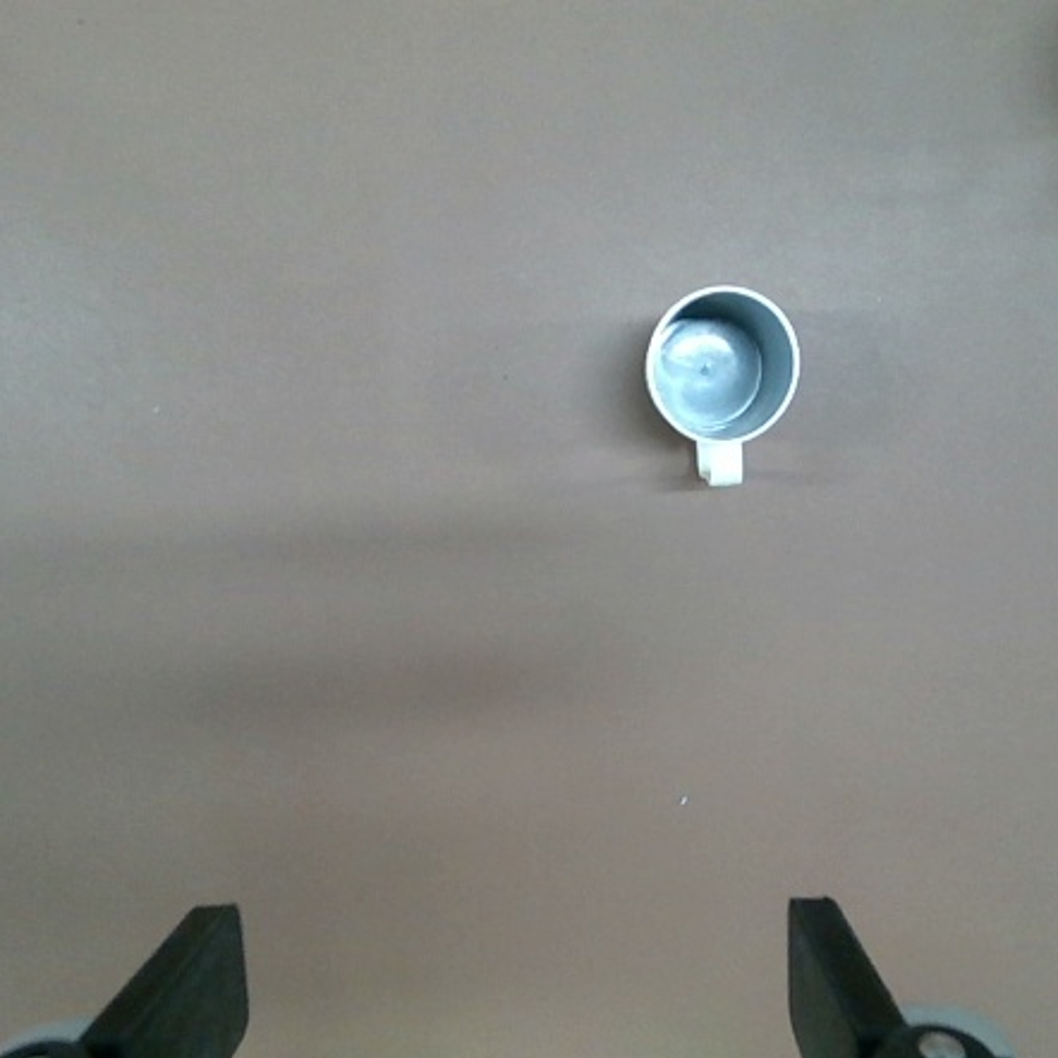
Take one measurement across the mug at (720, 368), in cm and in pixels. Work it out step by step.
Physical size ≈ 9.7 cm
Endpoints: (682, 431), (763, 298)
Size in the image = √((763 - 682)² + (431 - 298)²) = 156 px
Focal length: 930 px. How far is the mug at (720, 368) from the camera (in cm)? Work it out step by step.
Depth = focal length × physical size / size in the image = 930 × 9.7 / 156 = 57.8 cm
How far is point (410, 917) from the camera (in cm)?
67.2
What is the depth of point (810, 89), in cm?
55.1
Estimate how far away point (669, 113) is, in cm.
55.7
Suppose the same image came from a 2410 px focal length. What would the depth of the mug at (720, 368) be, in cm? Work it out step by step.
Depth = focal length × physical size / size in the image = 2410 × 9.7 / 156 = 149.9 cm
